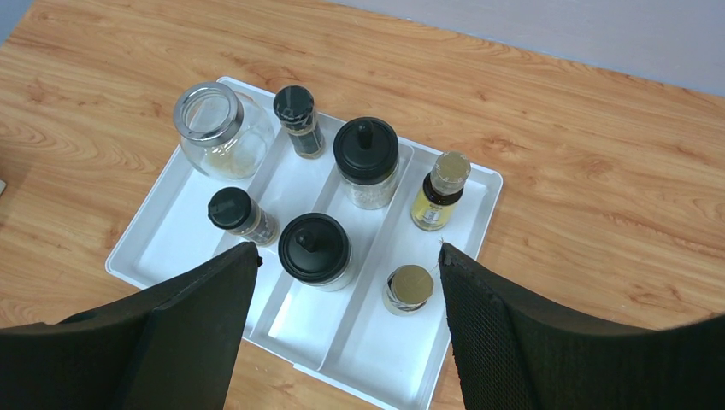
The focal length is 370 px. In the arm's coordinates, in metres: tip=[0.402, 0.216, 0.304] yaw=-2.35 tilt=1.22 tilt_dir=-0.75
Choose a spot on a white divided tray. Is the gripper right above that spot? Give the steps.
White divided tray: pixel (371, 350)
Going straight down, the gripper lands at: (369, 306)
Offset right in the image ≈ 0.002 m
Offset up in the image ≈ -0.046 m
Image right, in the arm's axes = (cos(yaw), sin(yaw)) = (cos(-2.35), sin(-2.35)) = (-0.703, -0.711)
Image up, in the arm's axes = (-sin(yaw), cos(yaw)) = (0.711, -0.703)
Move = offset right · image right + offset up · image up = 0.002 · (-0.703, -0.711) + (-0.046) · (0.711, -0.703) = (-0.034, 0.031) m
Goal = tip + move = (0.402, 0.216) + (-0.034, 0.031) = (0.368, 0.247) m
Distance to move = √((-0.034)² + 0.031²) = 0.046 m
Lined up (within 0.02 m)? 0.046 ≥ 0.02, so no
